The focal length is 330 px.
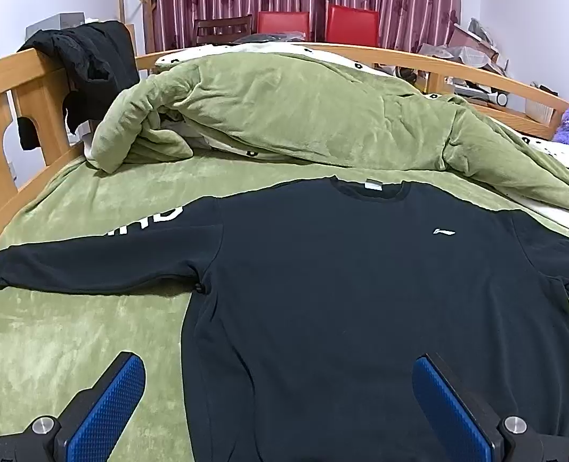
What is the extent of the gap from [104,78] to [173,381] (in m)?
0.74

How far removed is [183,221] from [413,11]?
2.42 metres

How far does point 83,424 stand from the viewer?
0.06 metres

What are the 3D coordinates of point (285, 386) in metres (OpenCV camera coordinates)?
(0.001, 0.156, 0.304)

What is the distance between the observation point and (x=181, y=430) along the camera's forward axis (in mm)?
266

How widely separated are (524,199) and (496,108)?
1.10 metres

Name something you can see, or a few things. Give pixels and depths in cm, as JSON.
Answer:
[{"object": "black long-sleeved sweatshirt", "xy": [354, 319], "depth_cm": 37.9}, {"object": "rumpled green quilt", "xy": [311, 117], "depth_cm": 75.1}]

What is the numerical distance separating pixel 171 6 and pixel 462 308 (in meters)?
2.59

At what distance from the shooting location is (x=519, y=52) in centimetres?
150.2

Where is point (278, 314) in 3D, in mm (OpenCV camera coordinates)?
(-7, 99, 383)

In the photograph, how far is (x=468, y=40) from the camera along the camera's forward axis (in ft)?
5.53

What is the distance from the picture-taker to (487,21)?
1.77 m

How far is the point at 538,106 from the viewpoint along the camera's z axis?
1187mm

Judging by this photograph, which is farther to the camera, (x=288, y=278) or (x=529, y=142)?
(x=529, y=142)

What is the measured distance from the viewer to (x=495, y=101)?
5.864 ft

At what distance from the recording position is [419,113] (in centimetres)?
76.3

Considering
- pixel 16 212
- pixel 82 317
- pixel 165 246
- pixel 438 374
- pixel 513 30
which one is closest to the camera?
pixel 438 374

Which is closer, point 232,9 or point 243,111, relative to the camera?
point 243,111
